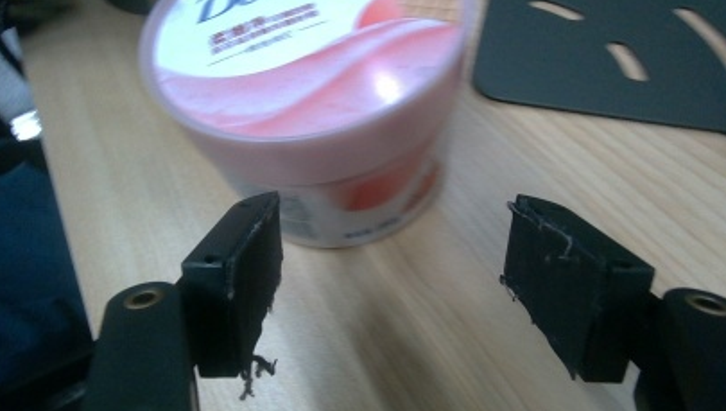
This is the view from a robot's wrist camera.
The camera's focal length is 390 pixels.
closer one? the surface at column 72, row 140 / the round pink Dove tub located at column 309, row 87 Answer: The round pink Dove tub located at column 309, row 87.
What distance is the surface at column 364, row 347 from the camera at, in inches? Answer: About 5.2 in.
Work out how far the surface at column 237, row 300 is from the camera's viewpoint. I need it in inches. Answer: About 2.7 in.
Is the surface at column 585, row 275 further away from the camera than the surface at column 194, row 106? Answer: No.
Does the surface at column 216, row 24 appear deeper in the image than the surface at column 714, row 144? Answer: No.
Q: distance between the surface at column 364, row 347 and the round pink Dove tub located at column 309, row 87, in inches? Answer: About 3.4 in.
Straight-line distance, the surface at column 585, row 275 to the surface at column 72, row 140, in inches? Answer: About 9.0 in.
